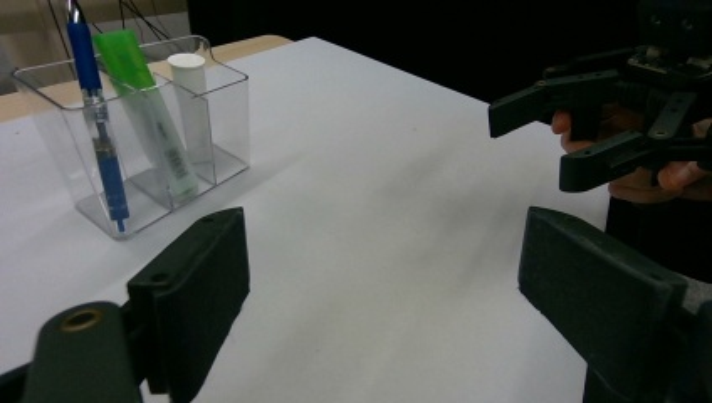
<question>How much does the green highlighter at (116, 42) measure along its longest side?
1) 19 cm
2) 12 cm</question>
<answer>2</answer>
<question>For a 0.95 cm opening, is the green highlighter at (116, 42) narrow enough?
1) Yes
2) No</question>
<answer>2</answer>
<question>Quick one: depth of the green highlighter at (116, 42)?
1) 36 cm
2) 15 cm
3) 23 cm
4) 10 cm</question>
<answer>3</answer>
<question>What's the spatial distance between the organizer at (209, 111) and the green highlighter at (116, 42)?
1) 12 cm
2) 7 cm</question>
<answer>2</answer>
